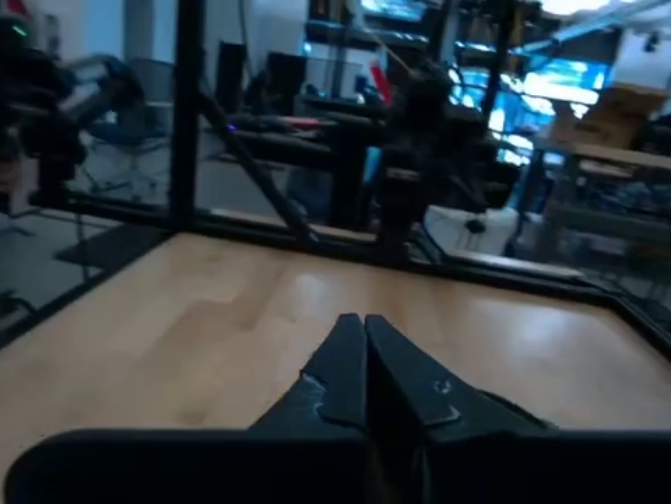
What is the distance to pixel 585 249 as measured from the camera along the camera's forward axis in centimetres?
259.9

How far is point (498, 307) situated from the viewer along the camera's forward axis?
2.213 ft

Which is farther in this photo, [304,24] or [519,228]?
[304,24]

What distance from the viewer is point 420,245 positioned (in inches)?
30.41

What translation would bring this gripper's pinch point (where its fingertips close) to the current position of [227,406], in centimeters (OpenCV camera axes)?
(-9.6, 10.8, 26.2)

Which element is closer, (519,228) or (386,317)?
(386,317)

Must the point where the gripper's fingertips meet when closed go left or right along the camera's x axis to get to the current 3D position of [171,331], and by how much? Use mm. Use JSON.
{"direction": "left", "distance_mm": 178}

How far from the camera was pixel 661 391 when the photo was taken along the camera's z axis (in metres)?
0.515

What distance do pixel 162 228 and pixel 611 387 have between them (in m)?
0.673

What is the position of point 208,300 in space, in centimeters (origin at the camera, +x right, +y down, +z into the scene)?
(-15.3, 5.8, 54.5)

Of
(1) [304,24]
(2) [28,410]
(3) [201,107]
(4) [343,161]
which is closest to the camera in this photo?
(2) [28,410]

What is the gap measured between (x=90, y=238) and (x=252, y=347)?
366 millimetres

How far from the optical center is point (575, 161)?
231.4 centimetres

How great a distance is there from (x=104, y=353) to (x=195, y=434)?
434 mm

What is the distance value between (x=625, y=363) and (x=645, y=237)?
214.8 centimetres

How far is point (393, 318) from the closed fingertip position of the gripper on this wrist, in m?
0.481

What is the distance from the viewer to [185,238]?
0.738 metres

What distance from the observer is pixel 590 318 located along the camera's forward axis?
0.692 meters

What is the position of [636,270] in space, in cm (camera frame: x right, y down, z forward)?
(165.9, 10.5, 255.8)

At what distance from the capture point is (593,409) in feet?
1.503

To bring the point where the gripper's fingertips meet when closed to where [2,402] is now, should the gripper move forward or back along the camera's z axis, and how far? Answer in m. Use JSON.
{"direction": "forward", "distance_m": 0.222}

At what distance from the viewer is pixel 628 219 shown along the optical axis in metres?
2.325

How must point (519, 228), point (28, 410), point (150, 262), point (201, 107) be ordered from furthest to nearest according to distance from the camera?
point (519, 228)
point (201, 107)
point (150, 262)
point (28, 410)

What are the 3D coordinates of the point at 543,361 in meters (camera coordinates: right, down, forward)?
(0.241, 0.128, 0.536)

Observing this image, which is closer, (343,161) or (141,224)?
(141,224)

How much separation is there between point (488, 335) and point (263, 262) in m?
0.333

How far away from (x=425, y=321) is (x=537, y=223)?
7.151 feet
